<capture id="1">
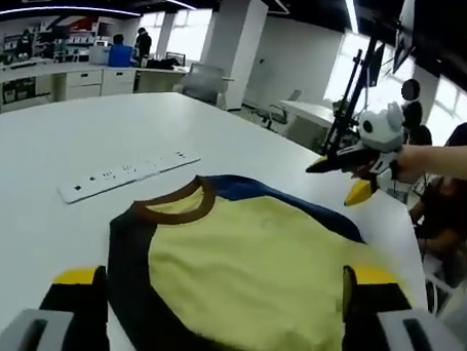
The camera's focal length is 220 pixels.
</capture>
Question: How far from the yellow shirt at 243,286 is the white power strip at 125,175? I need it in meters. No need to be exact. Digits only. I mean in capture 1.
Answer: 0.26

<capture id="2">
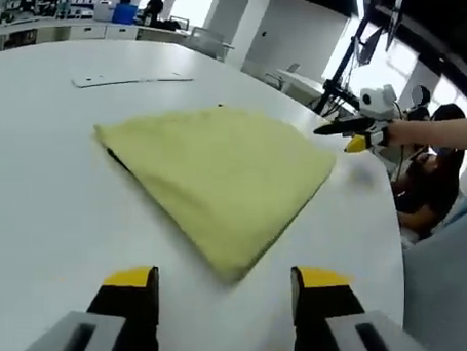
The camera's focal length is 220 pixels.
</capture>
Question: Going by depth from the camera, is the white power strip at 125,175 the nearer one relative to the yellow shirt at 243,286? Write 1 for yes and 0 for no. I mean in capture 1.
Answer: 0

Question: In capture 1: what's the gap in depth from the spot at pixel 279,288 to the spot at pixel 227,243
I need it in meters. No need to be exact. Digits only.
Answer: 0.04

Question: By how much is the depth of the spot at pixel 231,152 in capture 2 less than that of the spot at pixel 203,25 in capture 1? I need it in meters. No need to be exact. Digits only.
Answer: 4.31

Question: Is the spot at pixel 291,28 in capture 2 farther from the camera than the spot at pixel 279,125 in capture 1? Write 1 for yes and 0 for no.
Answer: 1

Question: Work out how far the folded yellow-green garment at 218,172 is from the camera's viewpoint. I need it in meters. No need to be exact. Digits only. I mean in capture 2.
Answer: 0.22

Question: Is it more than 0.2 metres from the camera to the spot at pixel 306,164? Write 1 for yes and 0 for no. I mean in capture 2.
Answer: 1

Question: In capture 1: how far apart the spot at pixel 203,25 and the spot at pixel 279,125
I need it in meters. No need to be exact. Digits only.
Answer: 3.85

